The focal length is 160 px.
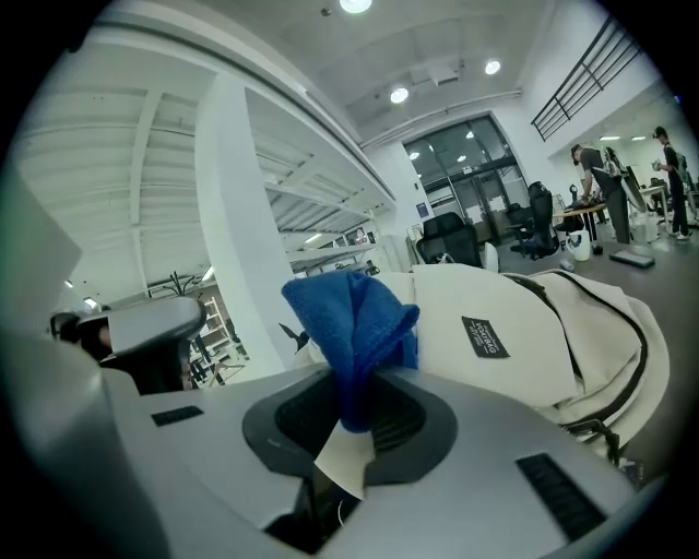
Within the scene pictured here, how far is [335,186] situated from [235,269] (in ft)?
10.568

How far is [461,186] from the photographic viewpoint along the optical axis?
4.345 m

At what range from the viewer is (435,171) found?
4555 millimetres

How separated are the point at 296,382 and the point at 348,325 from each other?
4.1 cm

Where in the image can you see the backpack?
[525, 326]

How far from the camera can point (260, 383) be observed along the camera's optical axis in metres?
0.069

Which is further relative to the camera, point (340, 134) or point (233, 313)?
point (340, 134)

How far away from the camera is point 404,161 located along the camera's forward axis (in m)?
4.618

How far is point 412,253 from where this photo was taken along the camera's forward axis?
17.421ft

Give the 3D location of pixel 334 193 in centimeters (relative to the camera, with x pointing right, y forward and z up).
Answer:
(-38.7, 334.9, 193.4)

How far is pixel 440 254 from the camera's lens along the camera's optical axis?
114.2 centimetres

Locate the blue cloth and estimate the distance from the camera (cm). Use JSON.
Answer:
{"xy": [347, 318], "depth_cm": 9.4}

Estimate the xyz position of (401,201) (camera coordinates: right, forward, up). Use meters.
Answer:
(1.632, 5.052, 2.684)

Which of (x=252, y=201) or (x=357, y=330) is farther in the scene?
(x=252, y=201)

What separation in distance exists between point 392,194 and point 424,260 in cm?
423.4

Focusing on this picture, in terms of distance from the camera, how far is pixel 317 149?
5.096 ft

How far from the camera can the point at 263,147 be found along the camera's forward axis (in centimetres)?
142.9

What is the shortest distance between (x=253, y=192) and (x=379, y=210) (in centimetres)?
545.9
